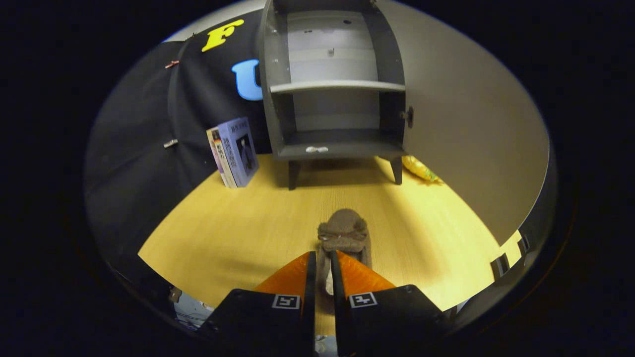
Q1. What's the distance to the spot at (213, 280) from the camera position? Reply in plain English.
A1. The estimated depth of the spot at (213, 280) from the camera is 20.0 cm.

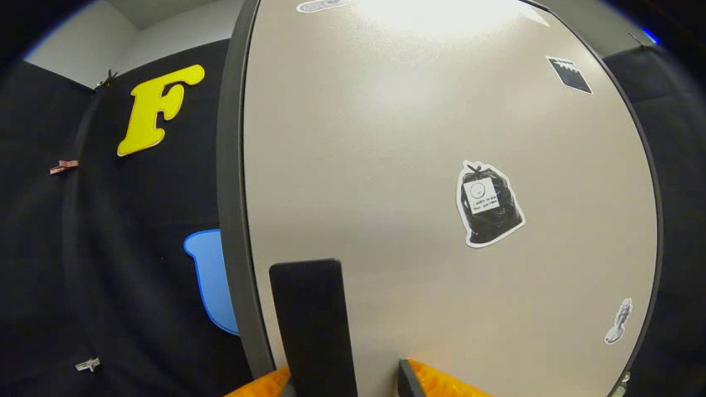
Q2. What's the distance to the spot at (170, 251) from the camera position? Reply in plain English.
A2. The estimated depth of the spot at (170, 251) from the camera is 57.3 cm.

